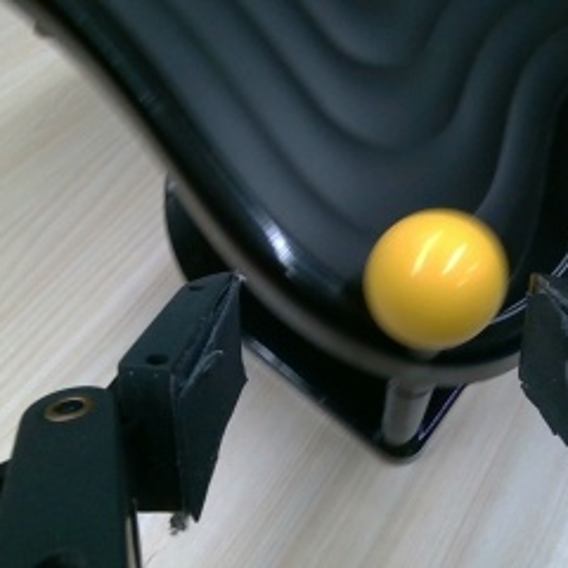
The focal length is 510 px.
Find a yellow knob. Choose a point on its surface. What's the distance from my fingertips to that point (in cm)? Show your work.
Where the fingertips would meet: pixel (384, 313), depth: about 11.2 cm
Yellow knob: pixel (436, 263), depth: about 11.4 cm
Forward = object depth - fingertip depth = 11.4 - 11.2 = 0.2 cm
Right of the fingertips: about 1.2 cm
Down from the fingertips: about -1.1 cm
Total distance = sqrt(forward^2 + right^2 + down^2) = sqrt(0.2^2 + 1.2^2 + (-1.1)^2) = 1.6 cm
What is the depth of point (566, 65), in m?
0.193
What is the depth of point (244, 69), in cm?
15.1
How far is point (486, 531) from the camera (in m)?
0.212
